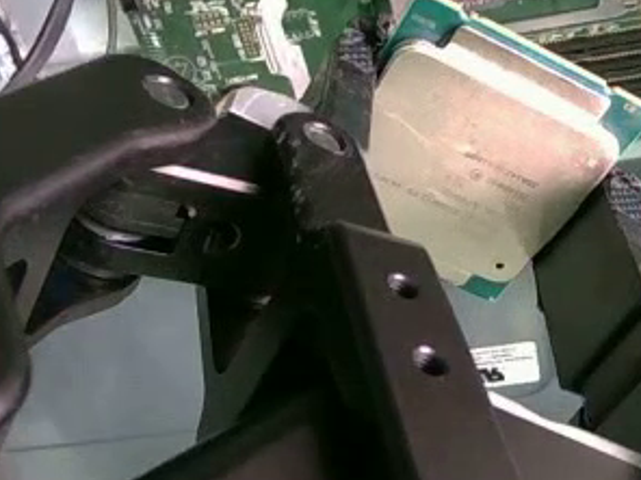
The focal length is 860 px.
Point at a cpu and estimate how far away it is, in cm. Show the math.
Position in the image: (486, 148)
Opposite edges: (373, 97), (575, 207)
Apparent size = sqrt((575 - 373)^2 + (207 - 97)^2) = 230 px
Real size ≈ 4.1 cm
Distance from the camera = focal length * real size / apparent size = 860 * 4.1 / 230 = 15.3 cm
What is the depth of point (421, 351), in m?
0.081
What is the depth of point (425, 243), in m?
0.158
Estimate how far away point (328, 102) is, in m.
0.133
